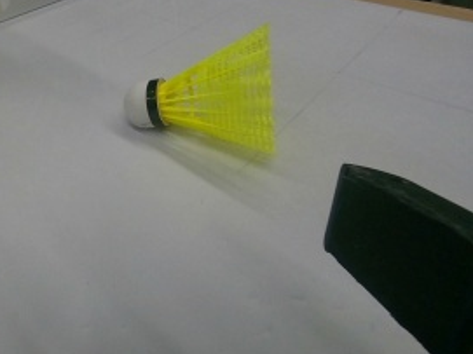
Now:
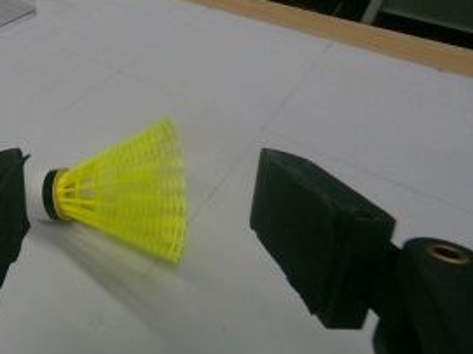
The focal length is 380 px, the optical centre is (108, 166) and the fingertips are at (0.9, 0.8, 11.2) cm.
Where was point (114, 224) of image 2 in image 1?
[212, 122]
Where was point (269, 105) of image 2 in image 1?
[344, 55]
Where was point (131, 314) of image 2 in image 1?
[230, 197]
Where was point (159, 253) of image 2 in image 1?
[254, 147]
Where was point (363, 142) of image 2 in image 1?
[444, 83]
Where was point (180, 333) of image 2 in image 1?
[278, 212]
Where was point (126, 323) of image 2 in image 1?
[226, 203]
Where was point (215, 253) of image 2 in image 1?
[303, 159]
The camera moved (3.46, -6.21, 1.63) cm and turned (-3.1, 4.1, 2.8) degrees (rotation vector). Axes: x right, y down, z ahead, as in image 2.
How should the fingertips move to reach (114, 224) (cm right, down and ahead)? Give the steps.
Match in image 1: (212, 122)
Lens distortion: small
Corrected for the turn = (212, 122) rotated by (3.1, -4.1, -2.8) degrees = (181, 98)
Parallax in y = 98 − 224 = -126 px
Pixels from centre = 98 − 166 = -68 px
Depth = (focal length × move down − pixels from centre × move ahead) / parallax = (380 × (-6.21) − (-68) × 1.63) / (-126) = (-2359.8 − (-110.84)) / (-126) = -2248.96 / (-126) = 17.8 cm
Right of the camera = (x − centre x) × depth / focal length = (114 − 108) × 17.8 / 380 = 0.3 cm
Down from the camera = (y − centre y) × depth / focal length = (224 − 166) × 17.8 / 380 = 2.7 cm
From the fingertips = (right, down, depth) − fingertips = (0.3, 2.7, 17.8) − (0.9, 0.8, 11.2) = (-0.6, 1.9, 6.6) cm
If I closed now, would that point be between the fingertips? no
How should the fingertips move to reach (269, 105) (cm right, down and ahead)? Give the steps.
Match in image 1: (344, 55)
Lens distortion: small
Corrected for the turn = (344, 55) rotated by (3.1, -4.1, -2.8) degrees = (306, 27)
Parallax in y = 27 − 105 = -78 px
Pixels from centre = 27 − 166 = -139 px
Depth = (focal length × move down − pixels from centre × move ahead) / parallax = (380 × (-6.21) − (-139) × 1.63) / (-78) = (-2359.8 − (-226.57)) / (-78) = -2133.23 / (-78) = 27.3 cm
Right of the camera = (x − centre x) × depth / focal length = (269 − 108) × 27.3 / 380 = 11.6 cm
Down from the camera = (y − centre y) × depth / focal length = (105 − 166) × 27.3 / 380 = -4.4 cm
From the fingertips = (right, down, depth) − fingertips = (11.6, -4.4, 27.3) − (0.9, 0.8, 11.2) = (10.7, -5.2, 16.1) cm
If I closed now, would that point be between the fingertips? no
